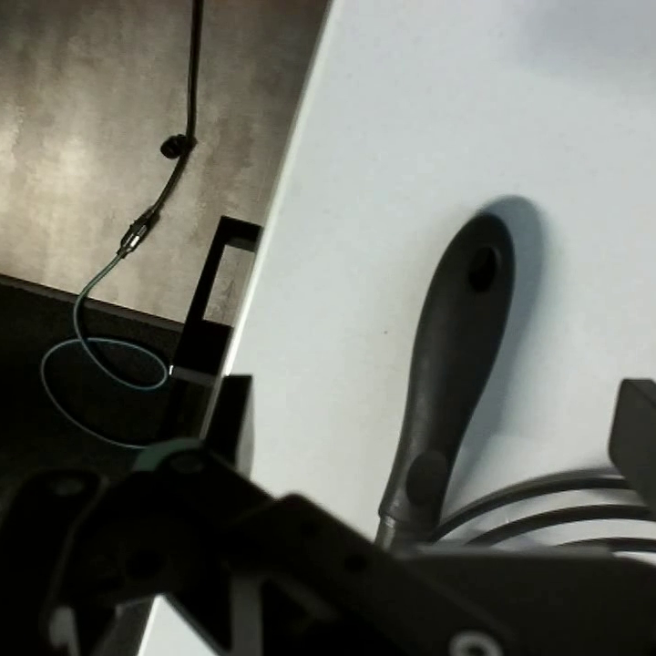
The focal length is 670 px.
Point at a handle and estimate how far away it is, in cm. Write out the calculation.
Position in the image: (468, 297)
Edge pixels: (410, 374), (482, 392)
Span in pixels = sqrt((482 - 410)**2 + (392 - 374)**2) = 74 px
True span ~ 2.6 cm
Depth = focal length * true span / span in pixels = 670 * 2.6 / 74 = 23.5 cm
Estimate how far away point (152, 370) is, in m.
1.30
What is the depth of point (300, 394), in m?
0.26
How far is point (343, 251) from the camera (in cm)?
22.9
